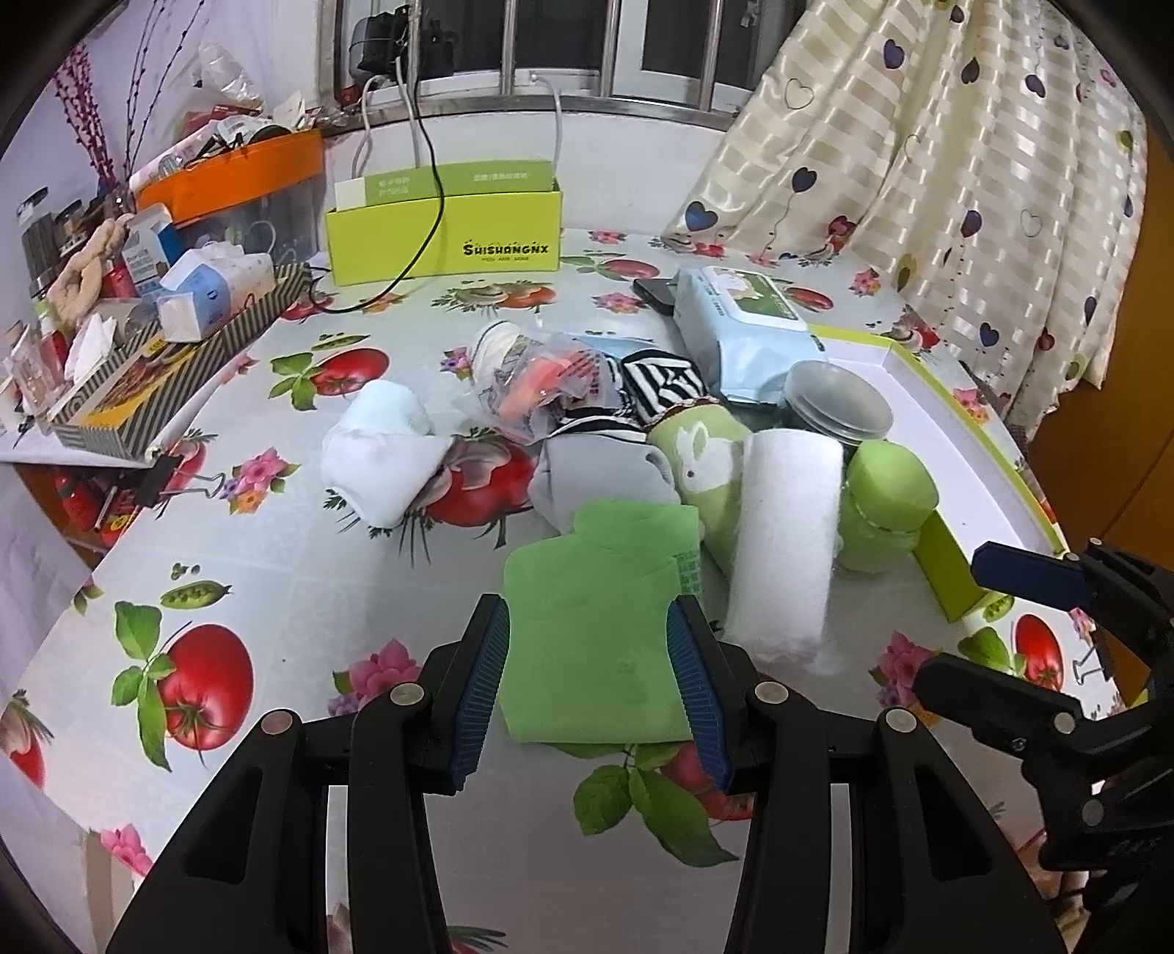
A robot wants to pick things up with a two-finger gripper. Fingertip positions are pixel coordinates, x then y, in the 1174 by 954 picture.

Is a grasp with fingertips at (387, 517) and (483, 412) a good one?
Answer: No

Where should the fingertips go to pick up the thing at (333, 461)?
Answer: [[315, 500], [440, 412]]

